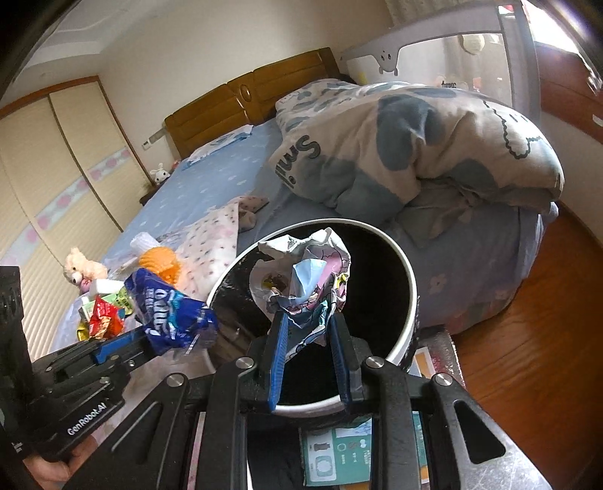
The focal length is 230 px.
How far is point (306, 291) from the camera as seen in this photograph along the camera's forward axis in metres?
0.12

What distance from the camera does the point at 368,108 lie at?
305 millimetres

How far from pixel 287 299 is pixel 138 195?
2.74 meters

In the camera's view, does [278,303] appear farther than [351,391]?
Yes

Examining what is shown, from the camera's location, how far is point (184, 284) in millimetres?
308

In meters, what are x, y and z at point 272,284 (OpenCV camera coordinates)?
(-0.020, 0.015, 0.133)

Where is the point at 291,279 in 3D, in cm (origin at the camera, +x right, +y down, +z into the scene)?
(-0.8, 1.1, 12.5)

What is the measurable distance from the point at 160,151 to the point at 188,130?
462mm

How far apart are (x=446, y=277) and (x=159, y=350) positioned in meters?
0.46

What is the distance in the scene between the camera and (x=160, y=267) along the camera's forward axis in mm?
281

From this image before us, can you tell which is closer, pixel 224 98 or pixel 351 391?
pixel 351 391

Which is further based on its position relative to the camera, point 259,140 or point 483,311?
point 259,140

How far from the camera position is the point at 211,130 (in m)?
1.90

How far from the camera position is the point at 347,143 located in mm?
336

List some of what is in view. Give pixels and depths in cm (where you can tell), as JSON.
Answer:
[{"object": "plush toy", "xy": [81, 269]}, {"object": "crumpled printed paper wad", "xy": [305, 275], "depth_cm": 12.6}]

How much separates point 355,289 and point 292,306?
0.467 feet

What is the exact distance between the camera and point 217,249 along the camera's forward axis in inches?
13.86

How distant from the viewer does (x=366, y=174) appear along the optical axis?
329 millimetres
